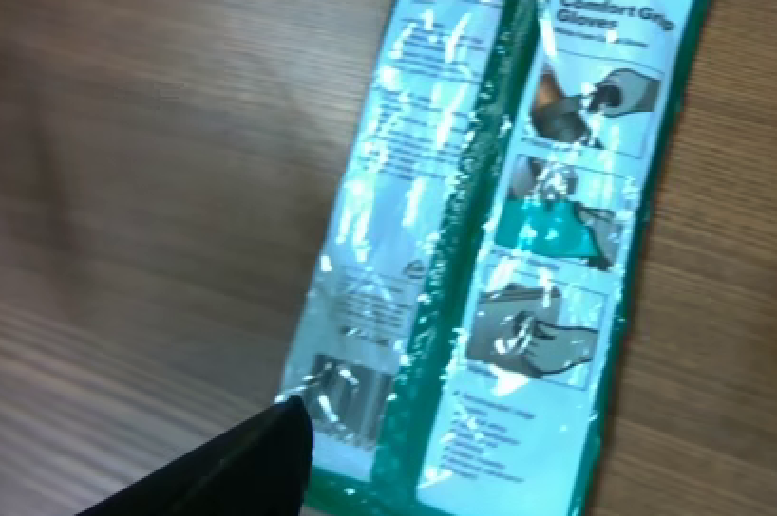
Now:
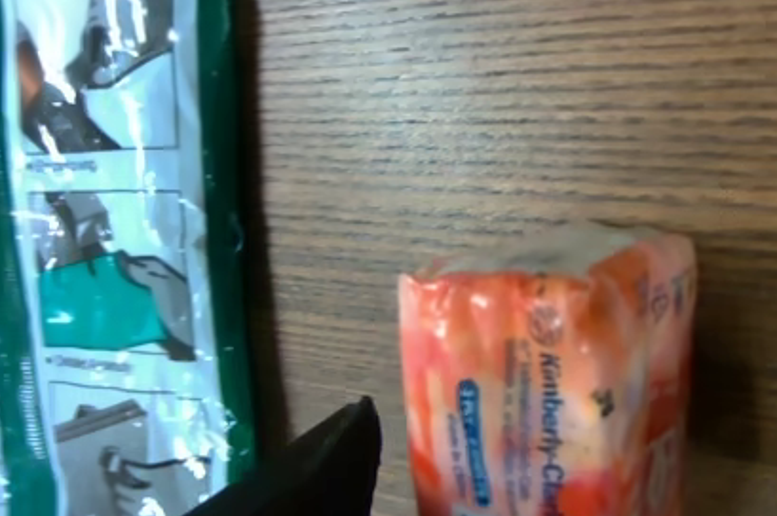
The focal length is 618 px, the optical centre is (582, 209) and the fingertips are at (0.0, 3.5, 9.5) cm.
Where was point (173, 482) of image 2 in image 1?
[570, 340]
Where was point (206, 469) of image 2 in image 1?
[594, 336]
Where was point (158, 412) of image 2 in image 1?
[571, 297]
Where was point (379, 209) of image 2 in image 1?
[730, 222]
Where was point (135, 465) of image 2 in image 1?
[546, 325]
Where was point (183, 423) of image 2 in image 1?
[588, 307]
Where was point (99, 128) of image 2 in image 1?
[594, 135]
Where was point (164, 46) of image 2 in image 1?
[648, 108]
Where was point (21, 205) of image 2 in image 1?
[510, 160]
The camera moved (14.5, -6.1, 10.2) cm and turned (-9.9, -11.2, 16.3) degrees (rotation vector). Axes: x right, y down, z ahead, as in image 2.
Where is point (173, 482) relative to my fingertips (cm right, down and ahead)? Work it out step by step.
In image 1: (570, 340)
Lens distortion: small
With the camera's turn undone = (570, 340) rotated by (9.9, 11.2, -16.3) degrees = (712, 215)
Disparity in x = 712 - 173 = 539 px
Pixels from centre = 712 - 582 = 130 px
Depth = (focal length * move right - pixels from centre * move ahead) / disparity = (618 * 14.5 - 130 * 10.2) / 539 = (8961 - 1326) / 539 = 7635 / 539 = 14.2 cm
Right of the camera: about -9.5 cm
Down from the camera: about 6.4 cm
From the fingertips = (right, down, depth) - fingertips = (-9.5, 6.4, 14.2) - (0.0, 3.5, 9.5) = (-9.5, 2.9, 4.7) cm
Between the fingers? no
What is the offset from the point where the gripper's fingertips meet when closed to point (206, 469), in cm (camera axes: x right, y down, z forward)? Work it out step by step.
In image 1: (594, 336)
Lens distortion: small
With the camera's turn undone = (594, 336) rotated by (9.9, 11.2, -16.3) degrees = (735, 205)
Disparity in x = 735 - 206 = 529 px
Pixels from centre = 735 - 582 = 153 px
Depth = (focal length * move right - pixels from centre * move ahead) / disparity = (618 * 14.5 - 153 * 10.2) / 529 = (8961 - 1560.6) / 529 = 7400.4 / 529 = 14.0 cm
Right of the camera = (x - centre x) * depth / focal length = (206 - 582) * 14.0 / 618 = -8.5 cm
Down from the camera = (y - centre y) * depth / focal length = (469 - 209) * 14.0 / 618 = 5.9 cm
From the fingertips = (right, down, depth) - fingertips = (-8.5, 5.9, 14.0) - (0.0, 3.5, 9.5) = (-8.5, 2.4, 4.5) cm
Between the fingers? no
